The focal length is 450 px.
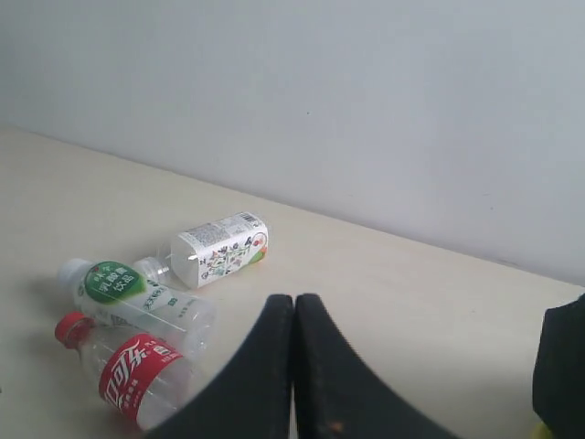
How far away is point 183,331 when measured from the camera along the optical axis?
0.42 metres

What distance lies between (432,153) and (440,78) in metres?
0.11

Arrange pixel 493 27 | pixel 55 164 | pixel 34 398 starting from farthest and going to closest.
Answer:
pixel 55 164
pixel 493 27
pixel 34 398

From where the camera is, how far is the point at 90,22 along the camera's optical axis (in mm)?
741

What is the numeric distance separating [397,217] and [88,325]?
1.604 feet

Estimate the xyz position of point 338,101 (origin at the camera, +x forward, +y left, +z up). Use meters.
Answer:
(0.676, -0.071, 0.151)

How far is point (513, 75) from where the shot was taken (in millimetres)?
588

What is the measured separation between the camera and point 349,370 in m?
0.08

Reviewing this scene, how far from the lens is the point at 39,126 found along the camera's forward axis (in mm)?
885

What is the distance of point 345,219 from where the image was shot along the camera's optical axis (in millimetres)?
769

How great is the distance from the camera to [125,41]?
2.420ft

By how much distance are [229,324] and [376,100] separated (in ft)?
1.23

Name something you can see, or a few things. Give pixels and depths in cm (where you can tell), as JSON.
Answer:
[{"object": "black sleeve", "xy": [561, 367]}, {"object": "Coca-Cola bottle", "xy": [133, 376], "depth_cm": 36.2}]

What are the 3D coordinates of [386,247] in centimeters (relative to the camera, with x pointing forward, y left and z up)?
(70.4, -14.8, -7.1)

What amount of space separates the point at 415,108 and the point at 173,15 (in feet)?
1.28

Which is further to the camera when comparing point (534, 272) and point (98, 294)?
point (534, 272)

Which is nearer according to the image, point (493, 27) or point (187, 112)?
point (493, 27)

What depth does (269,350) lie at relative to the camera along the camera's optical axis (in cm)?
8.7
